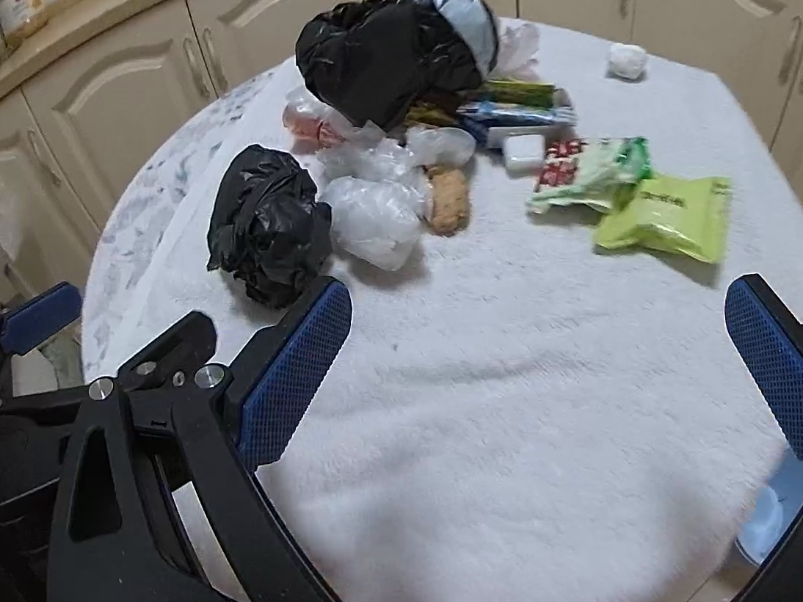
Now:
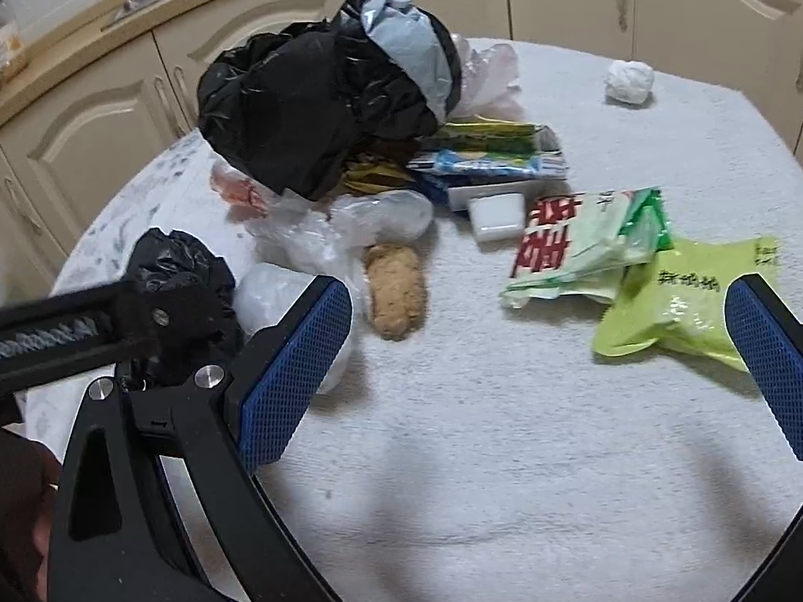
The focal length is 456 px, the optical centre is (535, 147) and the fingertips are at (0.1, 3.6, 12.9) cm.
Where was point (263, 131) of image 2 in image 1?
[356, 75]
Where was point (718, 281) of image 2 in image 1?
[683, 201]
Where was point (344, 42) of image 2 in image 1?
[419, 14]
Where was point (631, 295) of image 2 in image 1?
[622, 207]
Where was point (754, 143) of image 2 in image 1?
[721, 113]
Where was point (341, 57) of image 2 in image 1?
[417, 25]
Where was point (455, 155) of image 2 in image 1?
[493, 104]
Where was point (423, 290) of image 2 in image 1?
[468, 201]
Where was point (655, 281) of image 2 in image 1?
[639, 198]
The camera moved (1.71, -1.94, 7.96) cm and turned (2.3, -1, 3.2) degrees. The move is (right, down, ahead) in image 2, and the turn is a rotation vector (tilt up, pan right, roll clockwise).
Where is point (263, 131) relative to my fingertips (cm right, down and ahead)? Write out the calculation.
In image 1: (356, 75)
Lens distortion: too large to triangulate
Estimated depth ≈ 17.6 cm
Right of the camera ≈ -12.1 cm
Down from the camera ≈ -0.7 cm
Offset = (right, down, depth) - fingertips = (-12.1, -0.7, 17.6) - (0.1, 3.6, 12.9) = (-12.2, -4.3, 4.7) cm
Would closing now pinch that exact spot? no
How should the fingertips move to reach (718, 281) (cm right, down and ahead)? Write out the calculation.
In image 1: (683, 201)
Lens distortion: too large to triangulate
Estimated depth ≈ 17.4 cm
Right of the camera ≈ 7.7 cm
Down from the camera ≈ 5.6 cm
Offset = (right, down, depth) - fingertips = (7.7, 5.6, 17.4) - (0.1, 3.6, 12.9) = (7.6, 2.0, 4.5) cm
Would closing now pinch that exact spot? no
